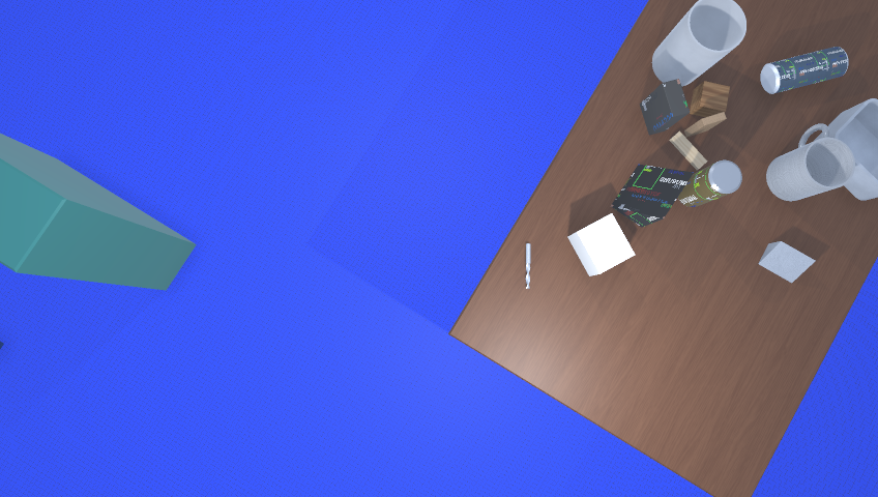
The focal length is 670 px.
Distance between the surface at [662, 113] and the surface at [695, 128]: 79 mm
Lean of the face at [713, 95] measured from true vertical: 90 degrees
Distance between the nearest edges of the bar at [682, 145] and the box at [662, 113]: 17 mm
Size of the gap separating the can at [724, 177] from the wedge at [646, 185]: 13 mm
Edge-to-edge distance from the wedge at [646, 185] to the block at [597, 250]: 28 mm
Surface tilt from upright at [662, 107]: 0 degrees
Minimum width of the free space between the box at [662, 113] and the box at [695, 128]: 34 mm
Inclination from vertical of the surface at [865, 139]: 90 degrees
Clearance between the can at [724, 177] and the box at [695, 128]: 71 mm
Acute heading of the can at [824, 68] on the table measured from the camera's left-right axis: 15 degrees
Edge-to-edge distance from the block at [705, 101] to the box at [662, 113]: 52 mm
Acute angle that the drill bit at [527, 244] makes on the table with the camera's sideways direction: 89 degrees
